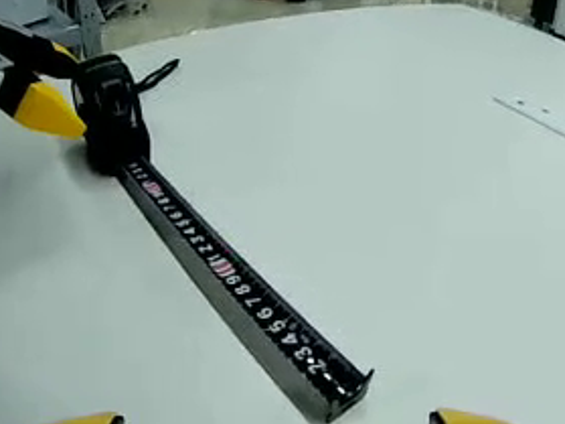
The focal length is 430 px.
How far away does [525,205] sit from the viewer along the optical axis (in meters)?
0.300

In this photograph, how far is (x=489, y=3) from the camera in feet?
15.342

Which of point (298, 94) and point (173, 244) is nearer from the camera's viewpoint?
point (173, 244)

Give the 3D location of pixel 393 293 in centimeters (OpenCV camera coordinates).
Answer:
(6.3, 4.6, 23.5)

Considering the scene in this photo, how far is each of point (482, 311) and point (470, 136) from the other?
0.724 feet

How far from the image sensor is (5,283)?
23.3 centimetres

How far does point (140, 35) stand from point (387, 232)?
3678 millimetres

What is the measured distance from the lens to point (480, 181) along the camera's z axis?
325mm

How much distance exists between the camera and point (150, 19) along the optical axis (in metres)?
3.749

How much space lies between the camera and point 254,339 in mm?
203

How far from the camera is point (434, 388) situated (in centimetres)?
18.6

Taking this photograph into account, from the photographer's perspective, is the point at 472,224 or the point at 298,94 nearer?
the point at 472,224

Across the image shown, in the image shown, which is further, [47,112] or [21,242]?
[21,242]

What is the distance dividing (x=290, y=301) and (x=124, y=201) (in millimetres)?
150

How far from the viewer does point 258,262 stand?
0.831 ft

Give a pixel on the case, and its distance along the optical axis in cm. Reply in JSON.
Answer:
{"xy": [110, 110], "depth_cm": 30.2}

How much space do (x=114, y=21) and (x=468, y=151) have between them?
14.163 feet

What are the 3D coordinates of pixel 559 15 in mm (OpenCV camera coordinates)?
(3397, -2417, 4045)
